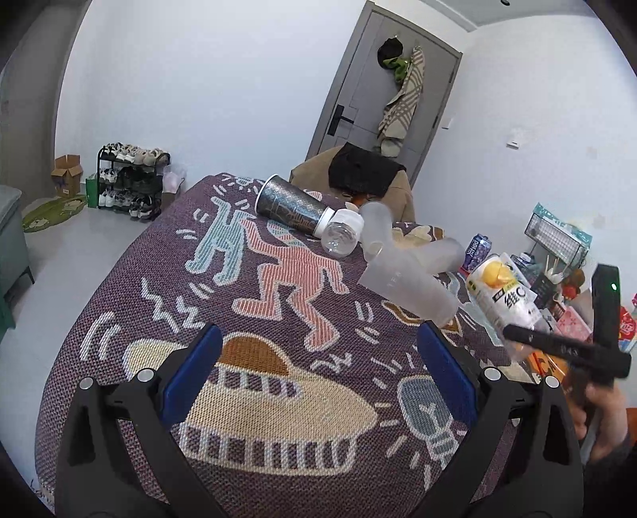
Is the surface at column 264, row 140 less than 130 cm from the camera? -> No.
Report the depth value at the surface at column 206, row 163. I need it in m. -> About 1.613 m.
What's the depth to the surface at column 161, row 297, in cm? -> About 22.1 cm.
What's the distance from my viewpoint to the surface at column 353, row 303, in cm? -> About 33.8 cm.
